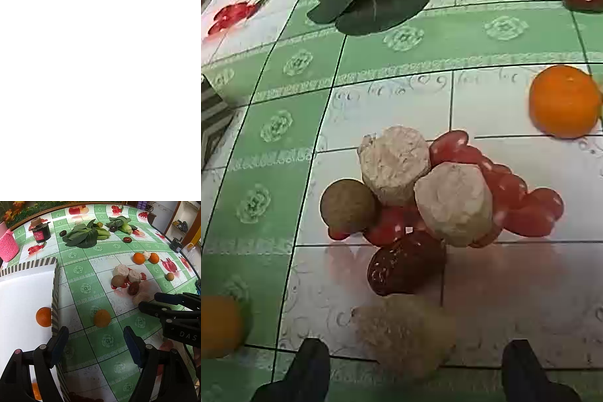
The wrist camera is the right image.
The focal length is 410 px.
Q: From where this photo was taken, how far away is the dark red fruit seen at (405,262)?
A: The camera is 14.1 cm from the dark red fruit seen at (405,262).
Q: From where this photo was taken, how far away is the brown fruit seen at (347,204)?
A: The camera is 15.6 cm from the brown fruit seen at (347,204).
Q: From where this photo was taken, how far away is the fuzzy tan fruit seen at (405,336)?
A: The camera is 12.4 cm from the fuzzy tan fruit seen at (405,336).
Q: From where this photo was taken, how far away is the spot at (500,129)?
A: The camera is 17.3 cm from the spot at (500,129).
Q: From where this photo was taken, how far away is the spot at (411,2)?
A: The camera is 23.6 cm from the spot at (411,2).
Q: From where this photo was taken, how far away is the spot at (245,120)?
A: The camera is 23.2 cm from the spot at (245,120).
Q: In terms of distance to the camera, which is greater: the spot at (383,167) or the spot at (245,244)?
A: The spot at (245,244), by depth.
